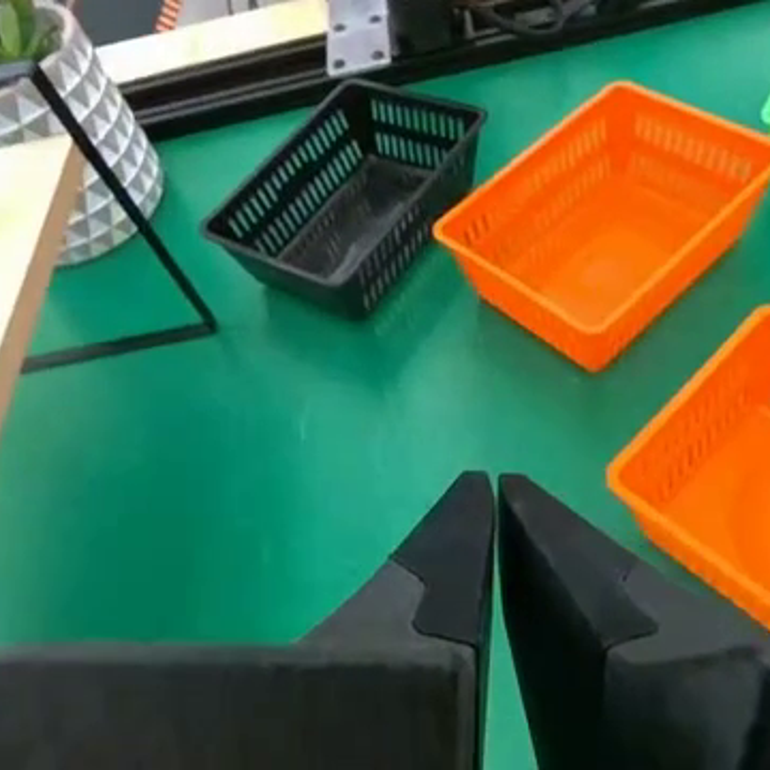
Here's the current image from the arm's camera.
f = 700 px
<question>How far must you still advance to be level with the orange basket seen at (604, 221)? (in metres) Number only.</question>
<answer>0.331</answer>
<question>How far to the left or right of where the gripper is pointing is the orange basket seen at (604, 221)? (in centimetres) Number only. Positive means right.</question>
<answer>+9.3</answer>
